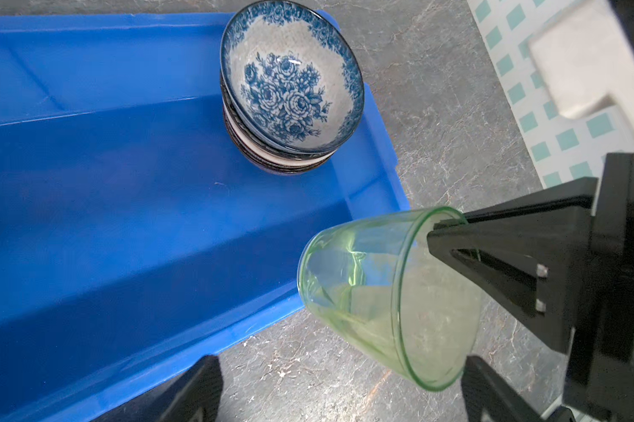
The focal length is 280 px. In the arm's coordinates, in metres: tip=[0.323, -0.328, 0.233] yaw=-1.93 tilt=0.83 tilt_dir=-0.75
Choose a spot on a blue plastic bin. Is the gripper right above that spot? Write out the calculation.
Blue plastic bin: pixel (115, 244)
Spot straight below the gripper: (253, 325)
Error right in the image: about -0.126 m
Error up in the image: about 0.069 m
Image right, in the arm's axes = (cos(yaw), sin(yaw)) = (cos(-1.93), sin(-1.93)) = (-0.352, -0.936)
Image up, in the arm's axes = (-sin(yaw), cos(yaw)) = (0.936, -0.352)
Move = error right * image right + error up * image up = -0.126 * (-0.352, -0.936) + 0.069 * (0.936, -0.352) = (0.109, 0.094) m
Goal = tip + move = (0.323, -0.328) + (0.109, 0.094) = (0.432, -0.234) m
Length of the move = sqrt(0.109^2 + 0.094^2) = 0.144 m
Lined up (within 0.02 m)? 0.144 >= 0.02, so no
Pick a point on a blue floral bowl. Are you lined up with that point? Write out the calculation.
Blue floral bowl: pixel (290, 69)
Spot straight below the gripper: (253, 325)
Error right in the image: about 0.007 m
Error up in the image: about 0.217 m
Image right, in the arm's axes = (cos(yaw), sin(yaw)) = (cos(-1.93), sin(-1.93)) = (-0.352, -0.936)
Image up, in the arm's axes = (-sin(yaw), cos(yaw)) = (0.936, -0.352)
Move = error right * image right + error up * image up = 0.007 * (-0.352, -0.936) + 0.217 * (0.936, -0.352) = (0.201, -0.083) m
Goal = tip + move = (0.323, -0.328) + (0.201, -0.083) = (0.524, -0.411) m
Length of the move = sqrt(0.201^2 + (-0.083)^2) = 0.217 m
Lined up (within 0.02 m)? 0.217 >= 0.02, so no
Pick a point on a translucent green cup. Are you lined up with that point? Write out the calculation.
Translucent green cup: pixel (391, 299)
Spot straight below the gripper: (253, 325)
Error right in the image: about 0.031 m
Error up in the image: about 0.022 m
Image right, in the arm's axes = (cos(yaw), sin(yaw)) = (cos(-1.93), sin(-1.93)) = (-0.352, -0.936)
Image up, in the arm's axes = (-sin(yaw), cos(yaw)) = (0.936, -0.352)
Move = error right * image right + error up * image up = 0.031 * (-0.352, -0.936) + 0.022 * (0.936, -0.352) = (0.010, -0.037) m
Goal = tip + move = (0.323, -0.328) + (0.010, -0.037) = (0.333, -0.365) m
Length of the move = sqrt(0.010^2 + (-0.037)^2) = 0.038 m
Lined up (within 0.02 m)? 0.038 >= 0.02, so no
